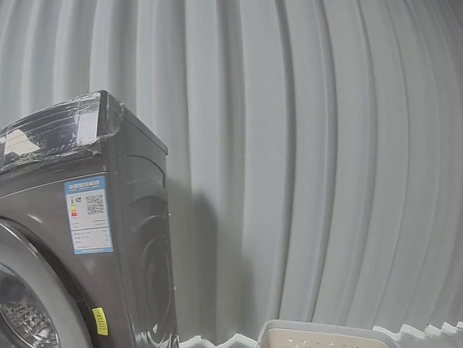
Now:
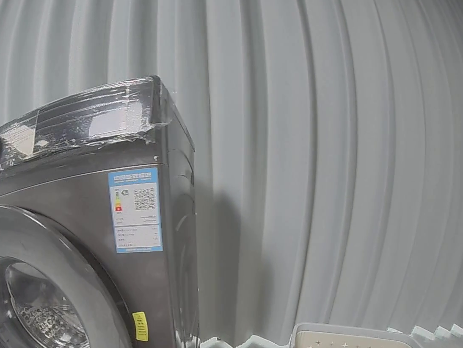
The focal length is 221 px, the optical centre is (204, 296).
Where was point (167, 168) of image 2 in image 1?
[118, 175]
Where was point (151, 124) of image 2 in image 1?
[97, 137]
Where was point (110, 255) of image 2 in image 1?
[70, 256]
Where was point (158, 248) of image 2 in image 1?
[109, 248]
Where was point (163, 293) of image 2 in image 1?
[117, 291]
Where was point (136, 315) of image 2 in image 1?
[95, 311]
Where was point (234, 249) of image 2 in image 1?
[212, 248]
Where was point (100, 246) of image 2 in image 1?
[60, 249]
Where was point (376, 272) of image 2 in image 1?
[359, 270]
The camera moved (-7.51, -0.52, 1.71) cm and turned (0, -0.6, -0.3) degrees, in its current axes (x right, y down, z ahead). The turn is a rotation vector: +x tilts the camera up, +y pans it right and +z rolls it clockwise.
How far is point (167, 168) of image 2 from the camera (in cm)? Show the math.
Match in image 1: (118, 175)
Lens distortion: too large to triangulate
Estimated depth ≈ 27.3 cm
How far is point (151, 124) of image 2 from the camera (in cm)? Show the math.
Match in image 1: (97, 137)
Lens distortion: too large to triangulate
Estimated depth ≈ 22.0 cm
